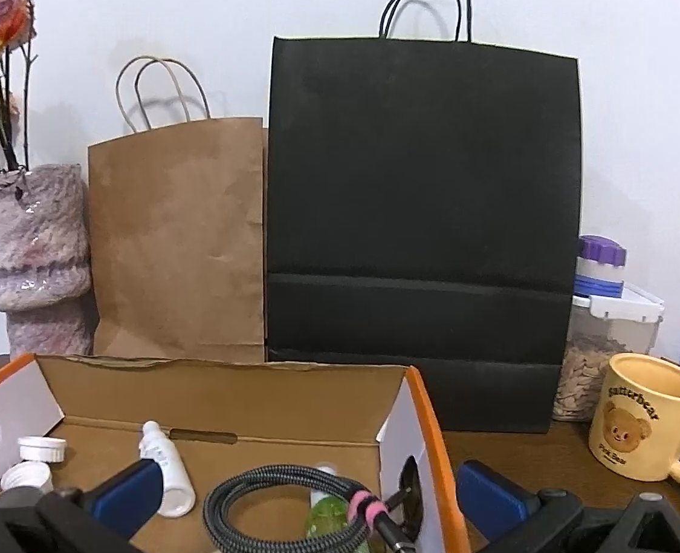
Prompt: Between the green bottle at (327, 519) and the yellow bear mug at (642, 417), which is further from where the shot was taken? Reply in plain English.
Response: Of the yellow bear mug at (642, 417) and the green bottle at (327, 519), the one farther from the camera is the yellow bear mug.

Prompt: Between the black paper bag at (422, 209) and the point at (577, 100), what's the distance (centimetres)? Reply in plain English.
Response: The direct distance between the black paper bag at (422, 209) and the point at (577, 100) works out to 16.6 cm.

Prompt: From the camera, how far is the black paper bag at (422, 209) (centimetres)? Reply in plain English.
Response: The distance between the lens and the black paper bag at (422, 209) is 34.7 cm.

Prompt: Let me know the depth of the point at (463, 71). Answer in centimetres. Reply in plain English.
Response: In camera coordinates, the point at (463, 71) has a depth of 32.6 cm.

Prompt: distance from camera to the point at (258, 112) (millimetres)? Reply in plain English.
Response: From where the picture was taken, the point at (258, 112) is about 453 mm away.

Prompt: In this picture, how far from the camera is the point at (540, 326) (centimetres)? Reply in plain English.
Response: In this image, the depth of the point at (540, 326) is roughly 34.8 cm.

